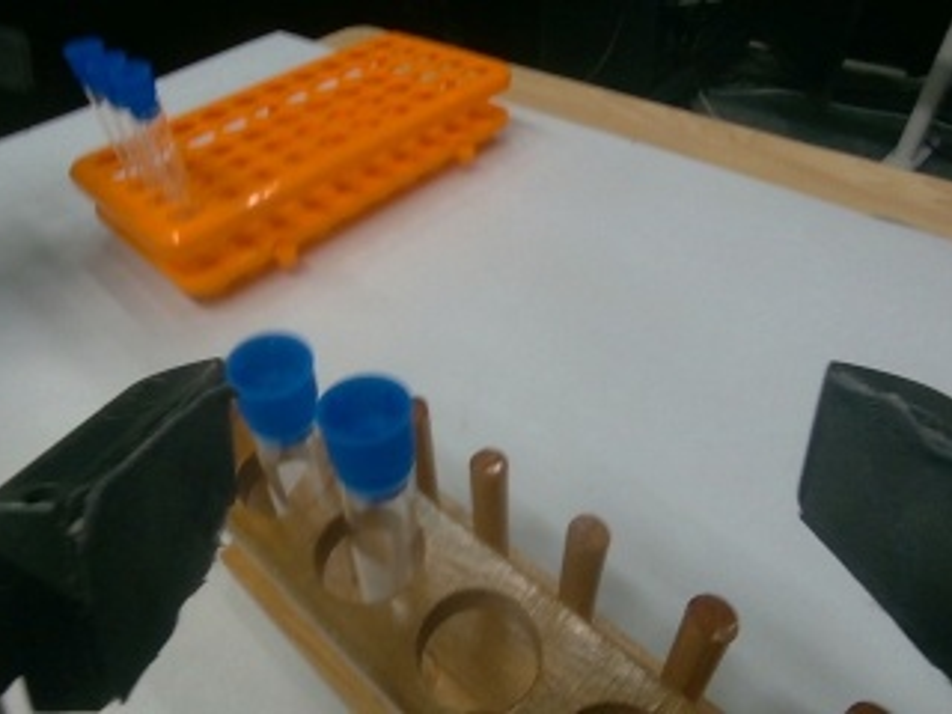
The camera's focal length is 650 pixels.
grip width for the blue cap located at <367, 406>:
14mm.
the blue cap located at <367, 406> distance from lens:
111mm.
the blue cap located at <367, 406> end-to-end length:
21mm.
